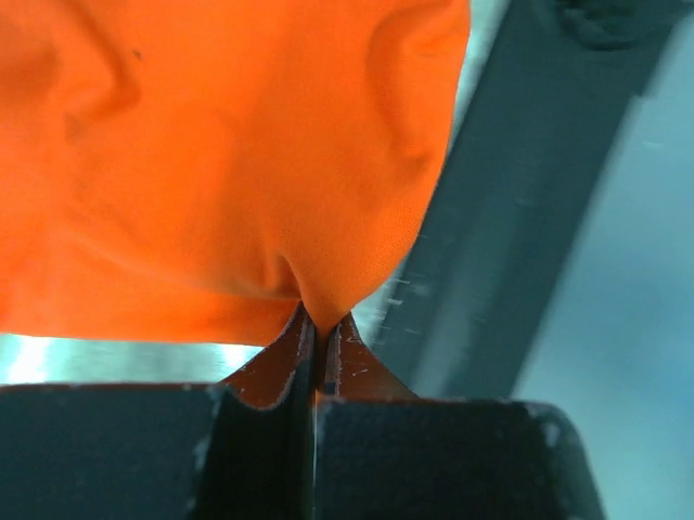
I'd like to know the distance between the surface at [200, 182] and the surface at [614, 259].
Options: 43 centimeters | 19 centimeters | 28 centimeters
28 centimeters
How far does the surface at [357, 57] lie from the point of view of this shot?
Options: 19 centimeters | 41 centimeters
19 centimeters
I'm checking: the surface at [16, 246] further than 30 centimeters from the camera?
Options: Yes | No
No
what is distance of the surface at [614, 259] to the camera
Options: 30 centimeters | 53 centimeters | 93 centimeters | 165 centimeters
30 centimeters
